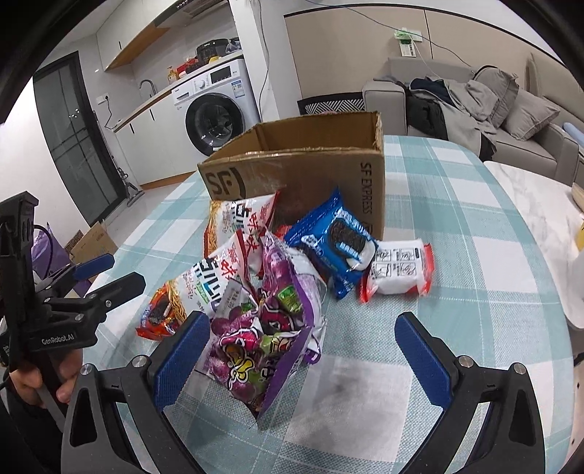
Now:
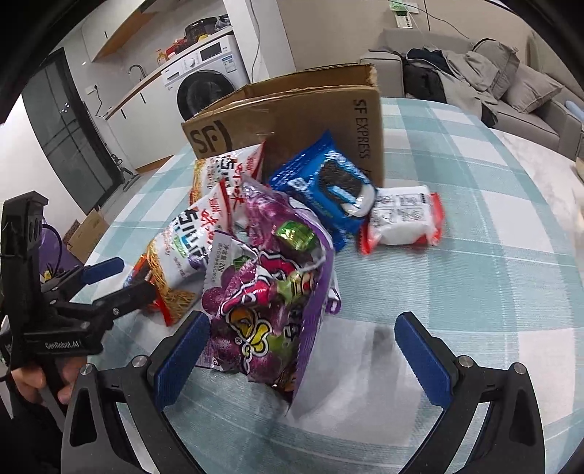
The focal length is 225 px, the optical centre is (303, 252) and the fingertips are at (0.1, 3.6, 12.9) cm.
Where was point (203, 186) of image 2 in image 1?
[218, 229]
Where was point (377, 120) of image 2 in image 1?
[380, 180]
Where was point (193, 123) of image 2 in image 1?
[209, 166]
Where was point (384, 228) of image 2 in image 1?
[380, 281]
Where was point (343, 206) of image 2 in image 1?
[348, 261]
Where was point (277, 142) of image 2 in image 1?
[288, 192]
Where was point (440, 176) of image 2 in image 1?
[435, 224]
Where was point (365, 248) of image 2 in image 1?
[364, 297]
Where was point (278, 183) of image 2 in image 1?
[292, 238]
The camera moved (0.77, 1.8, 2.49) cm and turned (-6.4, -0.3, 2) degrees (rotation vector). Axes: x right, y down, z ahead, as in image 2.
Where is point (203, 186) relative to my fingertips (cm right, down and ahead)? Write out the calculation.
Match in image 1: (218, 229)
Lens distortion: too large to triangulate
Depth by eye ≈ 19.2 cm
Right of the camera ≈ -9.5 cm
Down from the camera ≈ -6.3 cm
From the fingertips = (right, down, depth) - fingertips = (-9.5, -6.3, 19.2) - (0.1, 3.6, 12.9) = (-9.6, -9.9, 6.3) cm
Is that point where the fingertips would close? no
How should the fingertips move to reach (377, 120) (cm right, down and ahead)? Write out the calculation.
Match in image 1: (380, 180)
Lens distortion: too large to triangulate
Depth by eye ≈ 14.0 cm
Right of the camera ≈ 5.6 cm
Down from the camera ≈ -9.8 cm
From the fingertips = (right, down, depth) - fingertips = (5.6, -9.8, 14.0) - (0.1, 3.6, 12.9) = (5.5, -13.4, 1.1) cm
Is that point where the fingertips would close? no
